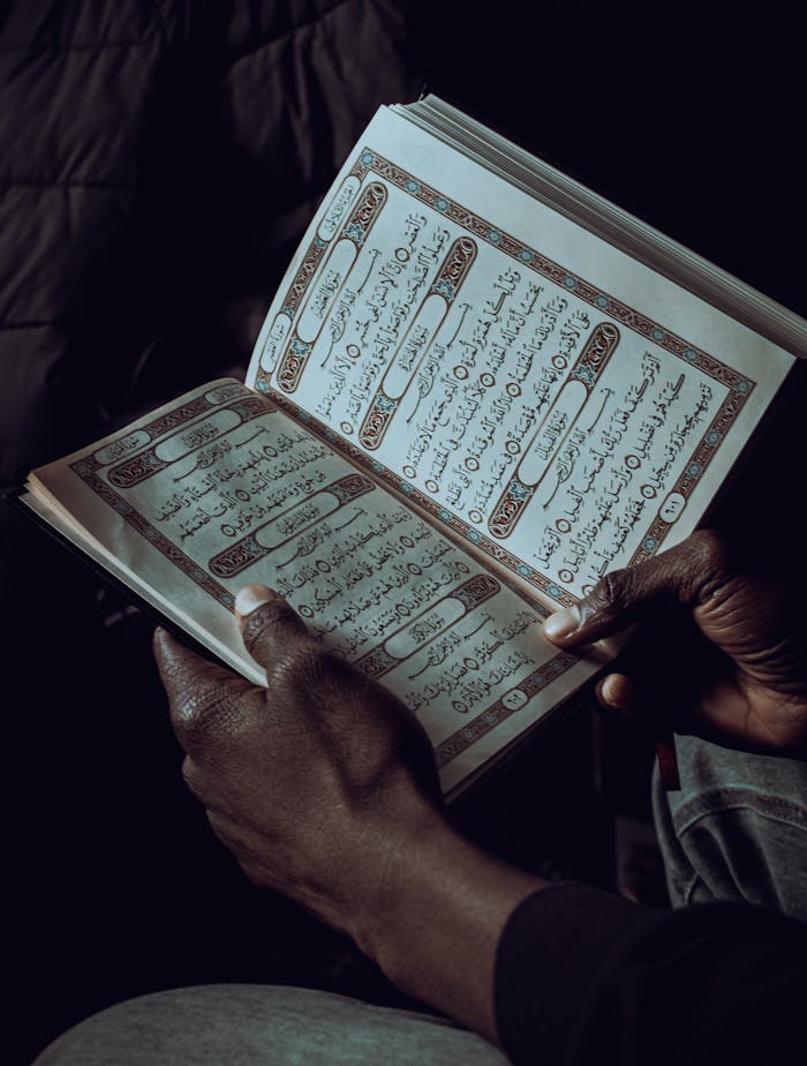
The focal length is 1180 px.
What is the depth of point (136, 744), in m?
0.60
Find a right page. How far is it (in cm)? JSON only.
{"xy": [511, 362], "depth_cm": 44.1}
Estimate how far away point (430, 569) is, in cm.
43.5
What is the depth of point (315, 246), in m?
0.46
